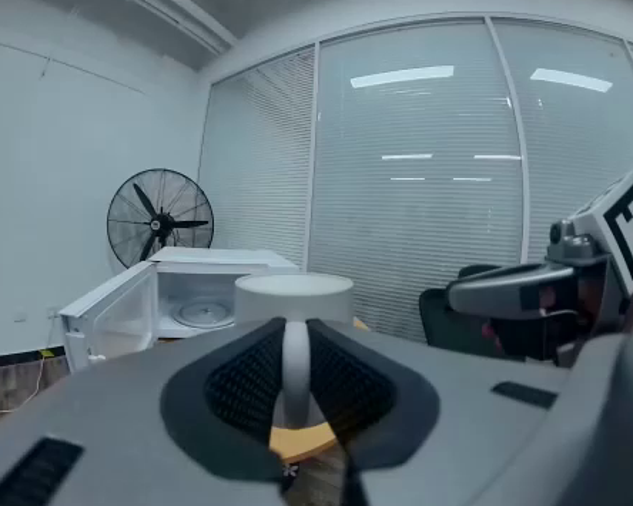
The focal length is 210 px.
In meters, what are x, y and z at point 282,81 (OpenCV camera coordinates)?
(-0.209, -1.176, 1.186)

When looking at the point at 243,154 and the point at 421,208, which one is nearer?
the point at 421,208

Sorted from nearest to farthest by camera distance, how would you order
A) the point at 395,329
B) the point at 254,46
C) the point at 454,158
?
1. the point at 454,158
2. the point at 395,329
3. the point at 254,46

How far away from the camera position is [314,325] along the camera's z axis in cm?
11.3

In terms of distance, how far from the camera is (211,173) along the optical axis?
4.958 feet

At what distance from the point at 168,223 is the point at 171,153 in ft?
2.411

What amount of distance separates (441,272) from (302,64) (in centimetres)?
151.7

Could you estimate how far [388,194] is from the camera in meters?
1.026

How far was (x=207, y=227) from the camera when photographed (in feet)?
4.425

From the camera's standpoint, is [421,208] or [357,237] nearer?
[421,208]

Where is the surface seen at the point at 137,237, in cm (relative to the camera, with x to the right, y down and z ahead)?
(-121.0, -6.7, 117.7)

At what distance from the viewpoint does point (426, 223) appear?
97.0cm

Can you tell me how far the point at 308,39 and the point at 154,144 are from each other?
1.465m

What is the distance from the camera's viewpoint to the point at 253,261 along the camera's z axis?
66.8 cm

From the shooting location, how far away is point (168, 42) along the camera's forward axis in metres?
1.116

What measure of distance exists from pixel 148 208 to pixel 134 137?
652 millimetres

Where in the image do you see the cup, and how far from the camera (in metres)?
(292, 298), 0.124 metres

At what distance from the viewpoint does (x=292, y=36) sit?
1091 millimetres
